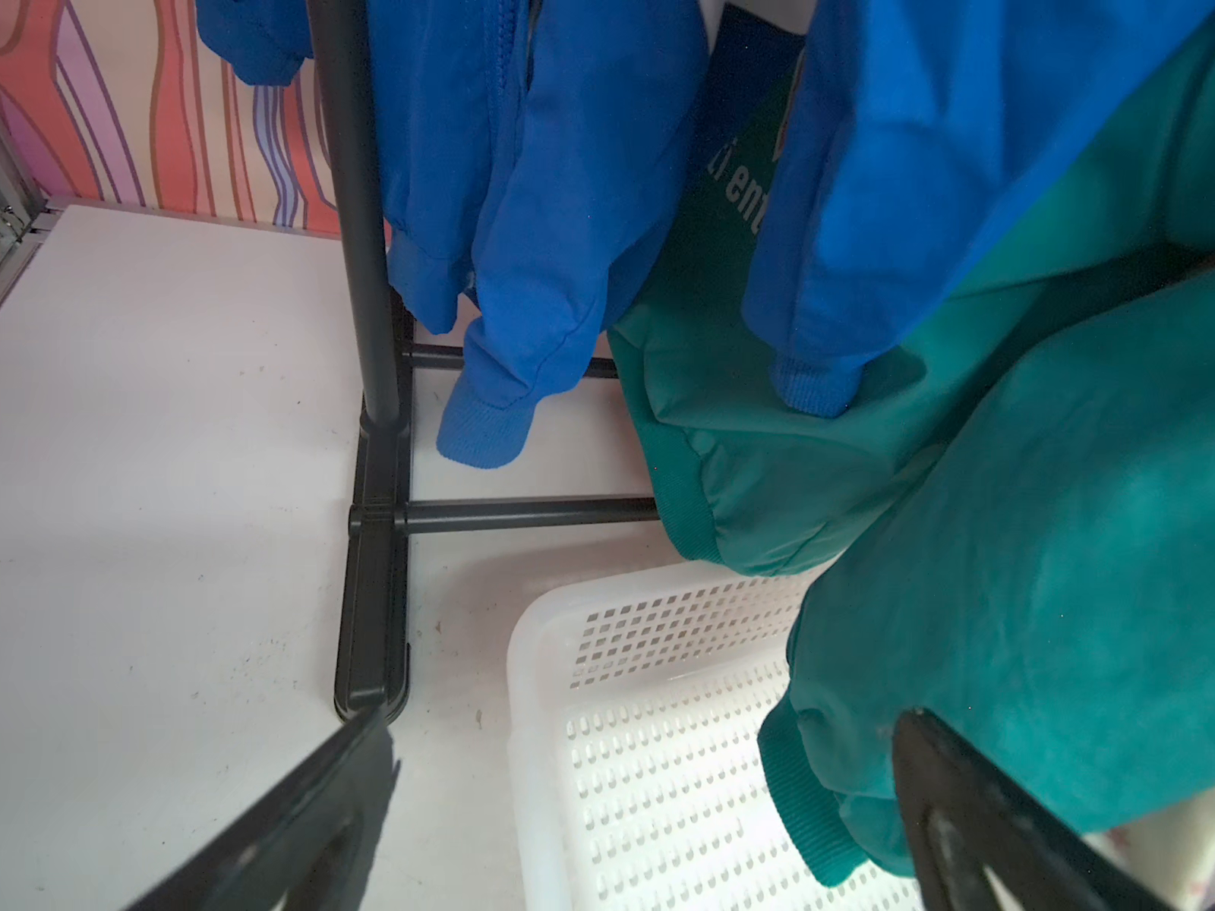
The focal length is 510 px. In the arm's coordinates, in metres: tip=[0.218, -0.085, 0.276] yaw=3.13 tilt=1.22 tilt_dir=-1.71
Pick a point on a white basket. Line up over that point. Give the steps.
White basket: at (645, 662)
Where the gripper would land: (475, 866)
Error right in the image ~ 0.089 m
Error up in the image ~ 0.105 m
Image right, in the arm's axes = (cos(yaw), sin(yaw)) = (cos(3.13), sin(3.13)) = (-1.000, 0.012)
Image up, in the arm's axes = (-sin(yaw), cos(yaw)) = (-0.012, -1.000)
Move = error right * image right + error up * image up = 0.089 * (-1.000, 0.012) + 0.105 * (-0.012, -1.000) = (-0.090, -0.104) m
New position = tip + move = (0.218, -0.085) + (-0.090, -0.104) = (0.128, -0.189) m
Distance to move = sqrt((-0.090)**2 + (-0.104)**2) = 0.138 m
Lined up to begin with (within 0.02 m)? 0.138 >= 0.02, so no
